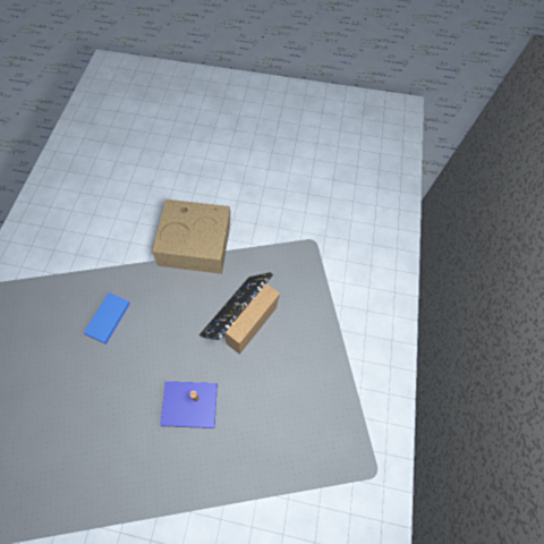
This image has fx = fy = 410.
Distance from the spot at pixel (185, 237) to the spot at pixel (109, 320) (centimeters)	20.0 centimeters
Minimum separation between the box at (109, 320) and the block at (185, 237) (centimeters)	8.8 centimeters
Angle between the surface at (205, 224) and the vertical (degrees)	89°
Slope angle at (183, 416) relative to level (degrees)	0°
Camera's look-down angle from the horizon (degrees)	64°
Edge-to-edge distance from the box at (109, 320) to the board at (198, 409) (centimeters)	12.9 centimeters
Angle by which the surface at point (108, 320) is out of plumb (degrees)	89°
